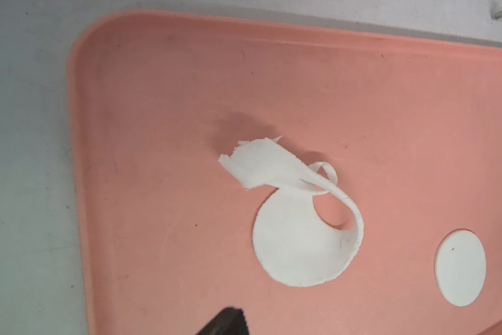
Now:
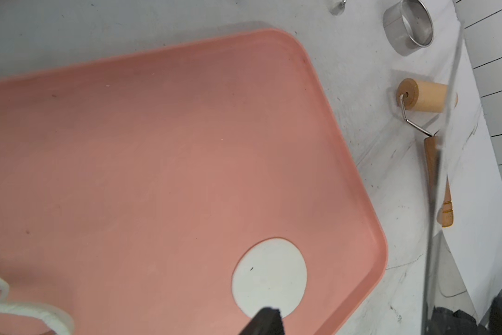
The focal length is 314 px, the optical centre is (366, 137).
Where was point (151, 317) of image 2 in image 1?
[388, 251]
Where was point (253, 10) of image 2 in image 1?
[499, 32]
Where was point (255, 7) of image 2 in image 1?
[501, 30]
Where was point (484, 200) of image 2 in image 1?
out of view
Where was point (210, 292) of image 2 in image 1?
[423, 253]
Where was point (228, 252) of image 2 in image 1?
[440, 226]
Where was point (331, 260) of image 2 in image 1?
[501, 276]
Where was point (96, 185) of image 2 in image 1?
[385, 131]
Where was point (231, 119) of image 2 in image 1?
[467, 116]
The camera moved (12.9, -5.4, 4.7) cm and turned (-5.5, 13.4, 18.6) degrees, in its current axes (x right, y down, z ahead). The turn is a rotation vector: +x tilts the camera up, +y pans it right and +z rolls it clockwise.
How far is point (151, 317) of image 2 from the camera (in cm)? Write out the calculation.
In image 1: (388, 251)
Lens distortion: small, but non-square pixels can throw off triangulation
Estimated depth ≈ 21.5 cm
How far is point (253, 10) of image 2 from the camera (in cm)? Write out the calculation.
In image 1: (499, 32)
Lens distortion: small, but non-square pixels can throw off triangulation
Estimated depth ≈ 30.5 cm
